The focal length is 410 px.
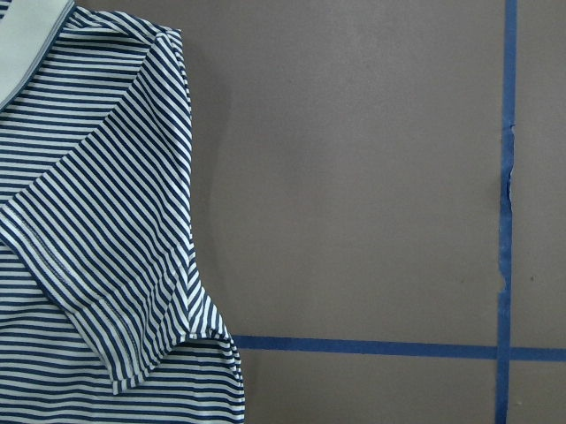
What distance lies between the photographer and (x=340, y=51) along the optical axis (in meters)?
0.323

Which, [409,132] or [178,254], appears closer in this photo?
[178,254]

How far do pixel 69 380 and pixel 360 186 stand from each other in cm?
25.4

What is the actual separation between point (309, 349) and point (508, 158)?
21.5 centimetres

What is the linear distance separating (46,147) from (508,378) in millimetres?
390

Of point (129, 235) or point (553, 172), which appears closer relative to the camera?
point (129, 235)

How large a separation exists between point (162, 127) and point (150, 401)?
19.4 cm

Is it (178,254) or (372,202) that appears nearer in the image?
(178,254)

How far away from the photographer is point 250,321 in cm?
30.4

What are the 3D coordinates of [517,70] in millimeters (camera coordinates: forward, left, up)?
(328, -188, 113)

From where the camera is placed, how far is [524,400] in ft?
1.012

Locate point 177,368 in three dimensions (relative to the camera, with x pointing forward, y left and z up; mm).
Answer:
(291, 76, -113)

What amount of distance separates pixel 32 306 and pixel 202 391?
0.137 m

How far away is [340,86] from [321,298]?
165 mm

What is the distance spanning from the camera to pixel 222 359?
29.2 cm

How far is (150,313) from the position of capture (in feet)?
0.935

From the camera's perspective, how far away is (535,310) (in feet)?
1.030

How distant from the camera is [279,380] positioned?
302mm

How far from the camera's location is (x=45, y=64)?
1.018 feet

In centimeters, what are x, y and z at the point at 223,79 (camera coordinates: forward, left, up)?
(31.8, 4.7, 10.3)

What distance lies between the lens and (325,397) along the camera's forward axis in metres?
0.303
